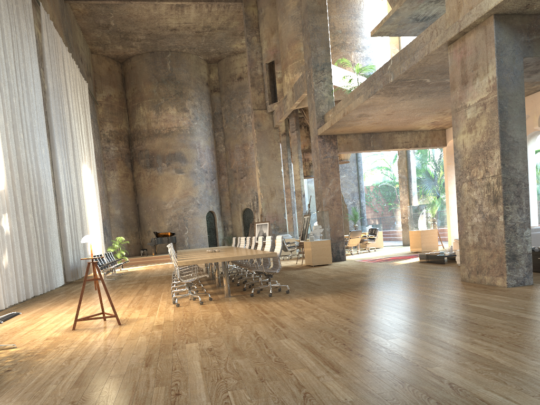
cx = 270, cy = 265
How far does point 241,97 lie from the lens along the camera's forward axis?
2717 cm

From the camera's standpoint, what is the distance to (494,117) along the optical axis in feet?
21.8

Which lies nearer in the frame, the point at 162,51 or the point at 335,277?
the point at 335,277

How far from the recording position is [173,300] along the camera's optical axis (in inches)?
316

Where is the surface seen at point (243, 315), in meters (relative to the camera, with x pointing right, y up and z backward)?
(-0.36, -0.69, -6.33)

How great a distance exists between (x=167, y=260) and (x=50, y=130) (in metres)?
10.5

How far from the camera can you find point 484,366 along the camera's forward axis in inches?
133

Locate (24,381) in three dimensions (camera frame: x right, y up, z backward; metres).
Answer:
(-2.14, -1.01, -4.05)

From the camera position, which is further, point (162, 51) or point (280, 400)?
point (162, 51)

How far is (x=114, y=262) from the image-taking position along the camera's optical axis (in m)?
16.4

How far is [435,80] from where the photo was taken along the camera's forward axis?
9.35 metres

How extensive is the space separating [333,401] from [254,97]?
1945 centimetres

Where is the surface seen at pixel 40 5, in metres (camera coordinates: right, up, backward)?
(-7.00, 7.93, -14.16)

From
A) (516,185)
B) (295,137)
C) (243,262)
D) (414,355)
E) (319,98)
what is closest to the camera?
(414,355)

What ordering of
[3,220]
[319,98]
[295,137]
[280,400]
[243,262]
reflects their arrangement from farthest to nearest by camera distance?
[295,137] > [319,98] > [243,262] > [3,220] > [280,400]

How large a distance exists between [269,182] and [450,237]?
8.64 metres

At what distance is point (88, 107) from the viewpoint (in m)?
21.2

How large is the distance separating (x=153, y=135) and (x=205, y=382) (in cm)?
2472

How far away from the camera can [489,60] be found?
21.7ft

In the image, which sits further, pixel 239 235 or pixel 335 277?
pixel 239 235

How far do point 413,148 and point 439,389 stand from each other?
42.3ft

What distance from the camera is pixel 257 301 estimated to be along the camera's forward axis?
24.7 feet

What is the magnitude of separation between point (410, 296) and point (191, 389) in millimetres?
4215
